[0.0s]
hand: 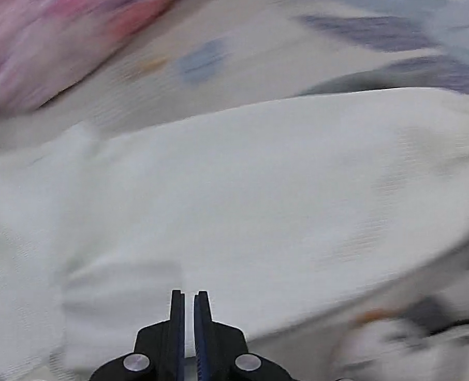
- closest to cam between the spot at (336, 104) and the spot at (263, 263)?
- The spot at (263, 263) is in front.
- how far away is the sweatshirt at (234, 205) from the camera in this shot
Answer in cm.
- That's 25.9 cm.
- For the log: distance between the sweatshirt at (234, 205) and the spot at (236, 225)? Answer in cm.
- 1.7 cm or so.
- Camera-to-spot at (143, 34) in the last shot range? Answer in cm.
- It's roughly 37.9 cm from the lens.
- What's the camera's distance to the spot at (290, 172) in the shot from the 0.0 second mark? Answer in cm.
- Looks like 26.4 cm.
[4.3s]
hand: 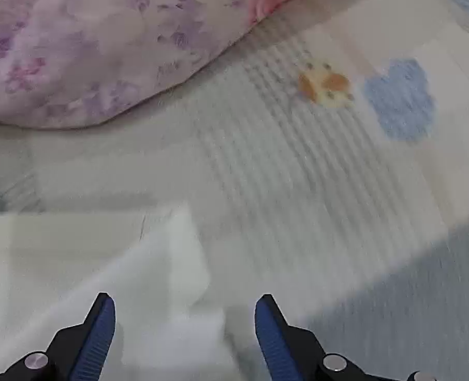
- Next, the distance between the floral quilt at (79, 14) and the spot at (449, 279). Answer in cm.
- 32.4 cm
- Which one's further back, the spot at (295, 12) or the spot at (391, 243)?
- The spot at (295, 12) sits farther back.
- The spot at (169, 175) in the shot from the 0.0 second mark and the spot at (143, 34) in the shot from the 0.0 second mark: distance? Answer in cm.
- ~22.9 cm
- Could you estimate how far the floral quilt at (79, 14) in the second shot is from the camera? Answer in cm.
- Close to 18.5 cm.
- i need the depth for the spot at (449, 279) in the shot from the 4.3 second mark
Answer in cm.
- It's about 18.4 cm away.
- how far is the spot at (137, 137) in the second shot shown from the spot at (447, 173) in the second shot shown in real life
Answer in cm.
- Best guess: 23.6 cm.
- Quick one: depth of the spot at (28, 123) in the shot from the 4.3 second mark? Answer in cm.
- 21.6 cm or so.
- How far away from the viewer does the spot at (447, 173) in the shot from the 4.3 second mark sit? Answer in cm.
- I'd estimate 20.5 cm.
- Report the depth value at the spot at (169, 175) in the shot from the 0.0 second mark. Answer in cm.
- 28.2 cm from the camera.
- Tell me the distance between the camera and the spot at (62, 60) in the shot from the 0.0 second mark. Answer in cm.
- The spot at (62, 60) in the shot from the 0.0 second mark sits about 35.0 cm away.
